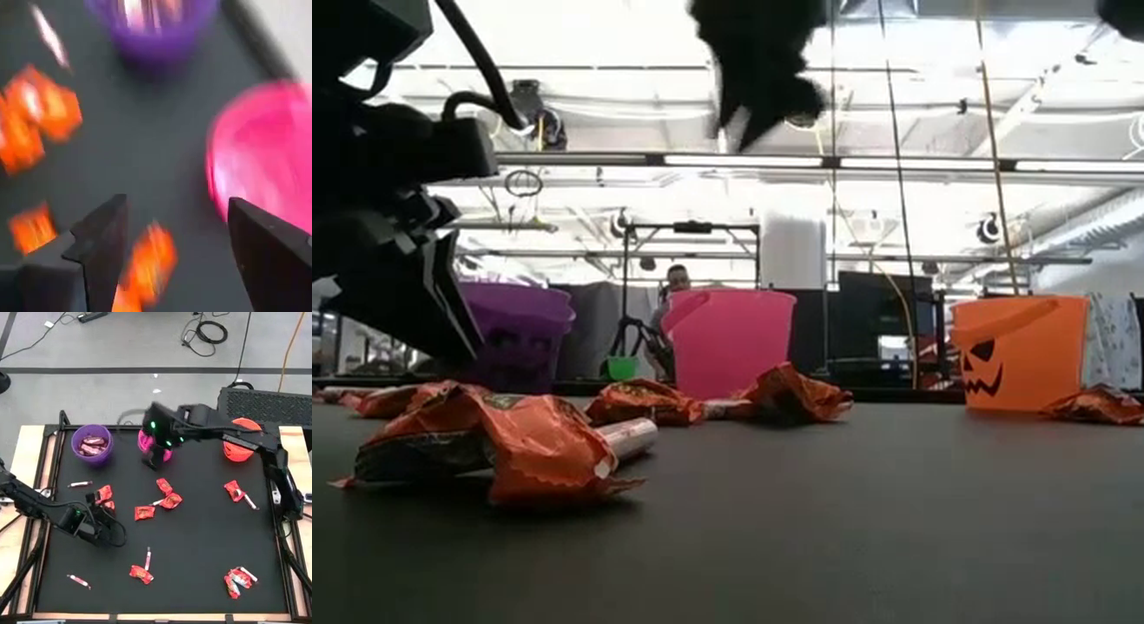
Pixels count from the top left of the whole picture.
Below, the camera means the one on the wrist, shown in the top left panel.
Which way must you shift to be aligned with the pink bucket seen at <295, 165>: left or right?
Right

Tell me how much farther the gripper must advance to line up with the pink bucket seen at <295, 165>. In cm, please. No need to be exact.
17cm

